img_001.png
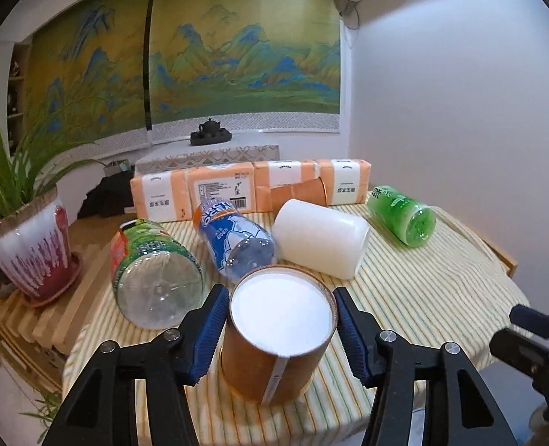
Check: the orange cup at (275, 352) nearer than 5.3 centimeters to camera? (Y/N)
N.
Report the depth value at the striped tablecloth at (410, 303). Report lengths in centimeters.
20.9
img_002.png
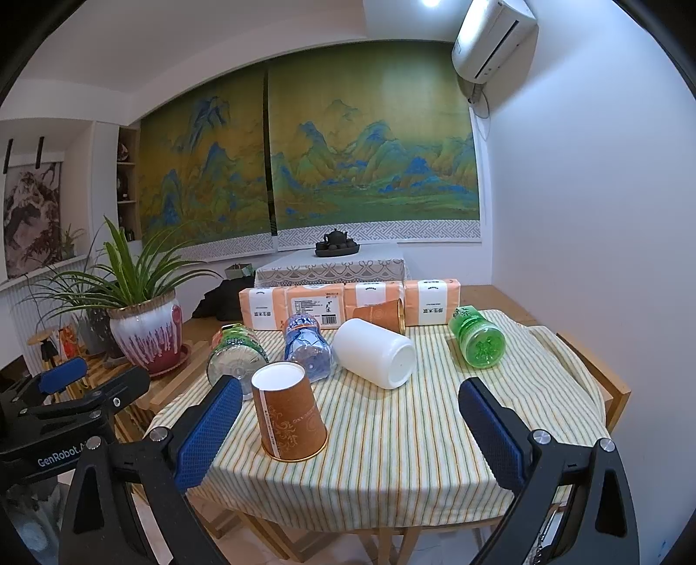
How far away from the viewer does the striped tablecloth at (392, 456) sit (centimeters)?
22.7
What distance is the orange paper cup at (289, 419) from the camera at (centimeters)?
21.9
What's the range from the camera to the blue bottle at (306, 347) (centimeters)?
33.8
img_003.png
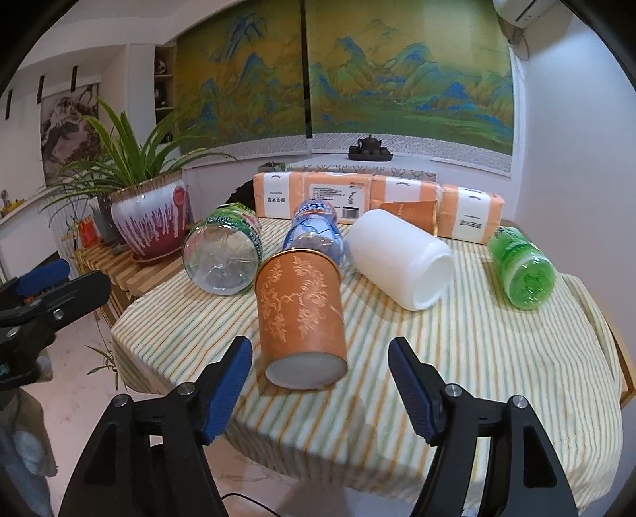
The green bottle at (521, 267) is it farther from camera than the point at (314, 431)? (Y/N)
Y.
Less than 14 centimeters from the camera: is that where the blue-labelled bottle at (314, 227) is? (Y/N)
N.
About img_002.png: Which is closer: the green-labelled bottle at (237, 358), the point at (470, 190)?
green-labelled bottle at (237, 358)
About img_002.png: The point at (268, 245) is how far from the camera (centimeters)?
189.7
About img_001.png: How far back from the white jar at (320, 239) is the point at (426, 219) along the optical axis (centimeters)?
5.3
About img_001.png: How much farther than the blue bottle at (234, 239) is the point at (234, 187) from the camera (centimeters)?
16.6
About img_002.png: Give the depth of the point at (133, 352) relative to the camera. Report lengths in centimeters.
36.2
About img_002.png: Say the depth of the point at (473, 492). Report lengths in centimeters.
18.2
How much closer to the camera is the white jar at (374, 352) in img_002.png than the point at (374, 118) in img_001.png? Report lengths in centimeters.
102.7
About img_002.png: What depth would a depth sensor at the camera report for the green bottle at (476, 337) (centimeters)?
33.7
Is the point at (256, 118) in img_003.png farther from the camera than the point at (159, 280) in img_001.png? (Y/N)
Y.
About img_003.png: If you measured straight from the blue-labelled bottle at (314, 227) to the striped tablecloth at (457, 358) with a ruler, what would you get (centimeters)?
18.0
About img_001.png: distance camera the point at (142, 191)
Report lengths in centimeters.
35.6
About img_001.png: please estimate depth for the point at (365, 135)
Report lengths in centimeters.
150.3
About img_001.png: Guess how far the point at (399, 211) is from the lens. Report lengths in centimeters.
30.1
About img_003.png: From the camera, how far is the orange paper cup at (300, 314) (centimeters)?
14.5
